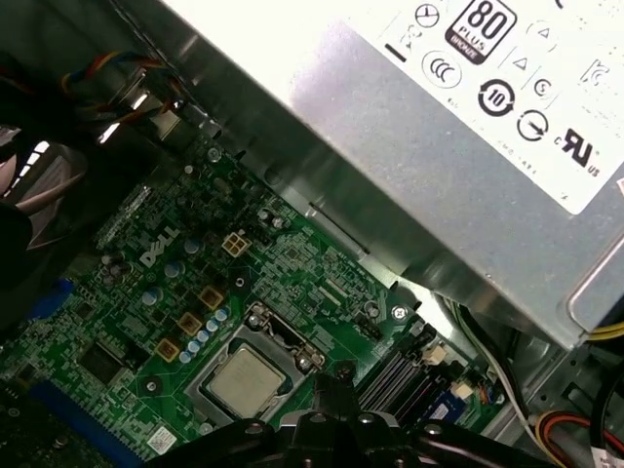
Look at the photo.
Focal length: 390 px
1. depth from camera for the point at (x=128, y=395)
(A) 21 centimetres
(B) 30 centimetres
A
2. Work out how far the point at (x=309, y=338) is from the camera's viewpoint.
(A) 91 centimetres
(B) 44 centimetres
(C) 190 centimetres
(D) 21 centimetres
D
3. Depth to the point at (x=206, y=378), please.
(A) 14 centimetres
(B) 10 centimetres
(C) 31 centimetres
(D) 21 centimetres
D
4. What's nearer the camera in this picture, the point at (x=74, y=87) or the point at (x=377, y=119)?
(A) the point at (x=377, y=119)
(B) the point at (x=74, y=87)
A
